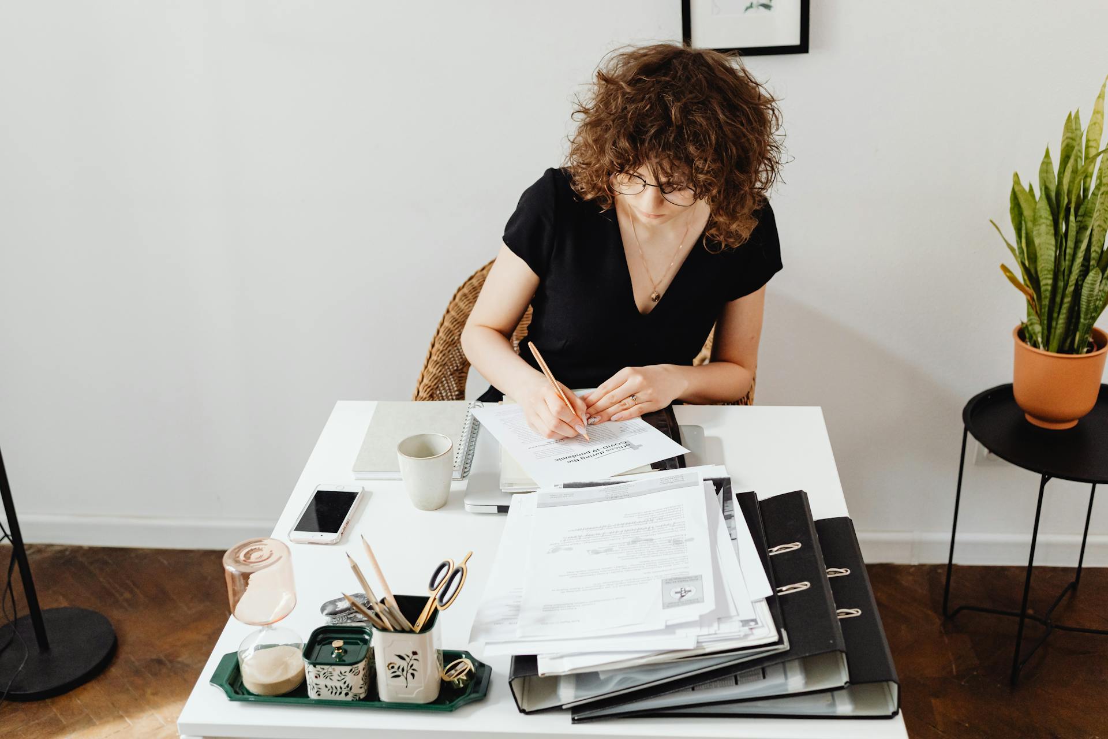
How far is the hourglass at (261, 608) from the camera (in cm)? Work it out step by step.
Edges: (252, 539), (277, 696)
Actual span across the line of sight: about 18.8 cm
Span in the image = sqrt((277 - 252)^2 + (696 - 539)^2) = 159 px
Focal length: about 920 px
Depth = focal length * actual span / span in the image = 920 * 18.8 / 159 = 108.8 cm
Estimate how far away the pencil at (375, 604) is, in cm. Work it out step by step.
Edges: (347, 558), (395, 628)
Actual span across the line of sight: about 8.9 cm
Span in the image = sqrt((395 - 347)^2 + (628 - 558)^2) = 85 px
Depth = focal length * actual span / span in the image = 920 * 8.9 / 85 = 96.3 cm
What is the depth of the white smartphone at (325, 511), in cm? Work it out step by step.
Edges: (290, 540), (361, 487)
Actual span across the line of sight: about 13.1 cm
Span in the image = sqrt((361 - 290)^2 + (540 - 487)^2) = 89 px
Depth = focal length * actual span / span in the image = 920 * 13.1 / 89 = 135.4 cm
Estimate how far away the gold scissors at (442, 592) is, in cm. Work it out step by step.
Edges: (472, 552), (416, 632)
Actual span across the line of sight: about 11.5 cm
Span in the image = sqrt((472 - 416)^2 + (632 - 552)^2) = 98 px
Depth = focal length * actual span / span in the image = 920 * 11.5 / 98 = 108.0 cm
